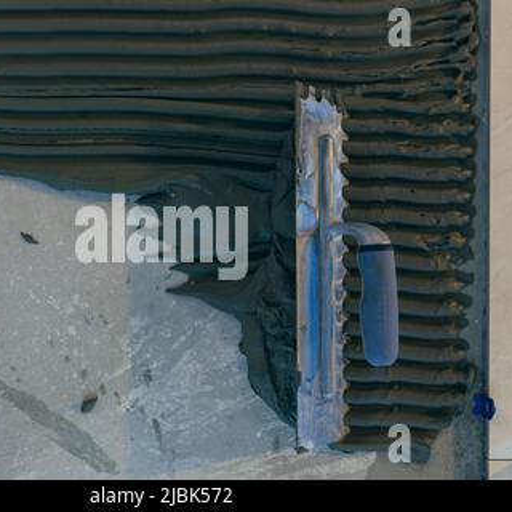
The trowel handle grip or the notched trowel: which one's larger?
Answer:
Setting the trowel handle grip against the notched trowel, the bigger one is the notched trowel.
For a two-finger grasp, how wide is the trowel handle grip?
Answer:
Edge to edge, the trowel handle grip spans 1.2 in.
How far from the camera would you say the notched trowel is?
Answer:
Looking through the camera, the notched trowel is about 41.9 in away.
Judging from the image, how far is the trowel handle grip @ (378, 304) from the notched trowel @ (332, 272)?
Answer:
Taking depth into account, the trowel handle grip @ (378, 304) and the notched trowel @ (332, 272) are 3.5 in apart.
